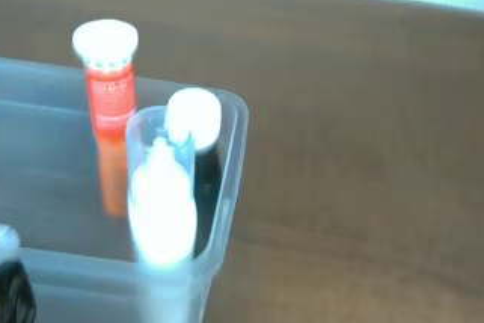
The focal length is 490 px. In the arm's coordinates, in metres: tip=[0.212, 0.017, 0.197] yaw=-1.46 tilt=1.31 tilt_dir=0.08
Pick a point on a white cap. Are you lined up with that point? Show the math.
White cap: at (106, 36)
Going straight down, the gripper lands: below the image
Gap right in the image ~ -0.082 m
Gap up in the image ~ 0.180 m
Image right, in the arm's axes = (cos(yaw), sin(yaw)) = (cos(-1.46), sin(-1.46)) = (0.111, -0.994)
Image up, in the arm's axes = (-sin(yaw), cos(yaw)) = (0.994, 0.111)
Move = gap right * image right + gap up * image up = -0.082 * (0.111, -0.994) + 0.180 * (0.994, 0.111) = (0.170, 0.101) m
Target = tip + move = (0.212, 0.017) + (0.170, 0.101) = (0.382, 0.118) m
Length of the move = sqrt(0.170**2 + 0.101**2) = 0.198 m
Lined up (within 0.02 m)? 0.198 >= 0.02, so no
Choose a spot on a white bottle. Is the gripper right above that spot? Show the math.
White bottle: at (162, 215)
Going straight down, the gripper lands: below the image
Gap right in the image ~ -0.037 m
Gap up in the image ~ 0.090 m
Image right, in the arm's axes = (cos(yaw), sin(yaw)) = (cos(-1.46), sin(-1.46)) = (0.111, -0.994)
Image up, in the arm's axes = (-sin(yaw), cos(yaw)) = (0.994, 0.111)
Move = gap right * image right + gap up * image up = -0.037 * (0.111, -0.994) + 0.090 * (0.994, 0.111) = (0.085, 0.047) m
Target = tip + move = (0.212, 0.017) + (0.085, 0.047) = (0.297, 0.064) m
Length of the move = sqrt(0.085**2 + 0.047**2) = 0.097 m
Lined up (within 0.02 m)? 0.097 >= 0.02, so no
